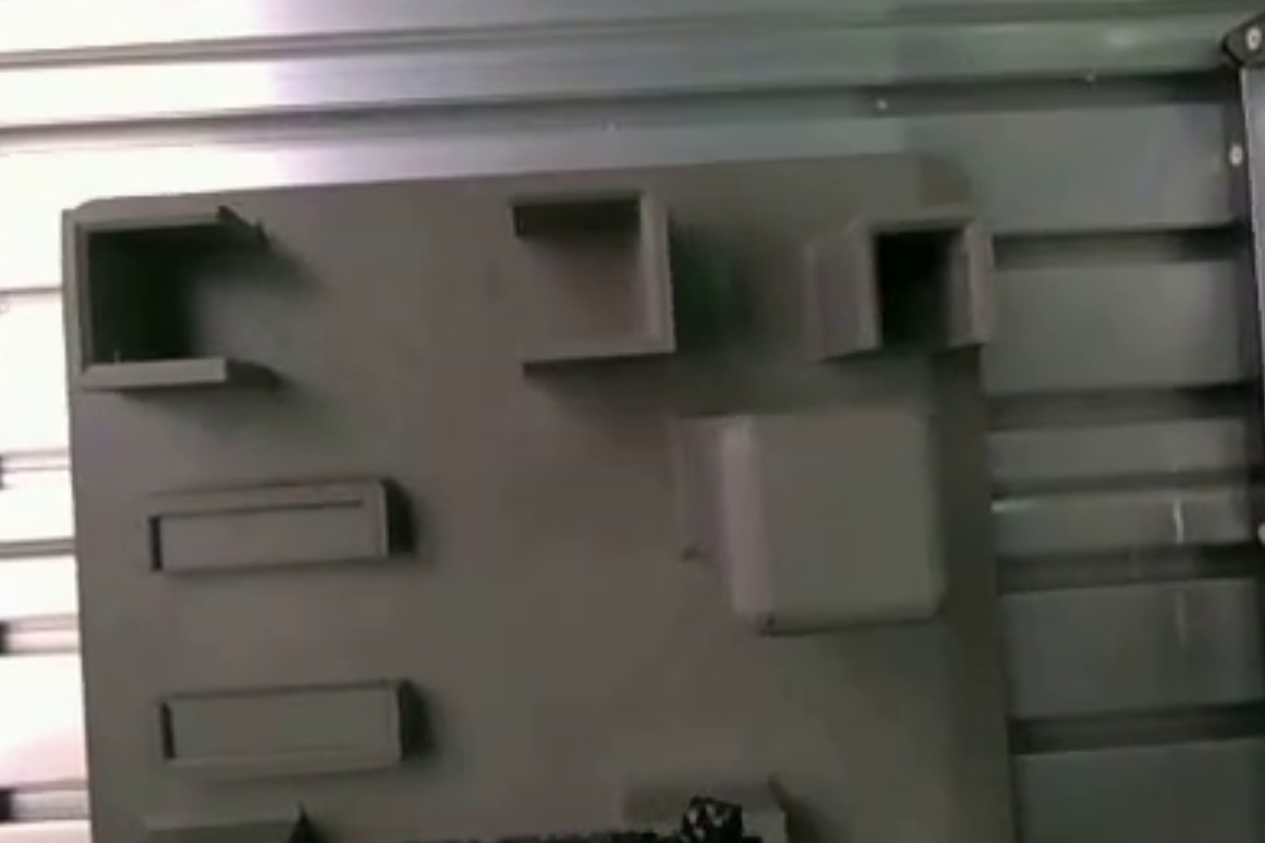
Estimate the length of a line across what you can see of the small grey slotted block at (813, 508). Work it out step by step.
Actual size ≈ 2.8 cm
Edge pixels: (805, 413), (824, 628)
Apparent size = √((824 − 805)² + (628 − 413)²) = 216 px
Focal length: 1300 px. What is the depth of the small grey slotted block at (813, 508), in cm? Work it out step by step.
Depth = focal length × actual size / apparent size = 1300 × 2.8 / 216 = 16.9 cm
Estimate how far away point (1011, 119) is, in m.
0.320
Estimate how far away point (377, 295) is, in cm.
30.5
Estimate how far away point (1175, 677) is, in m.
0.316
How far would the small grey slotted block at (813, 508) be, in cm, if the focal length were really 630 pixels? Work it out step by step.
Depth = focal length × actual size / apparent size = 630 × 2.8 / 216 = 8.2 cm
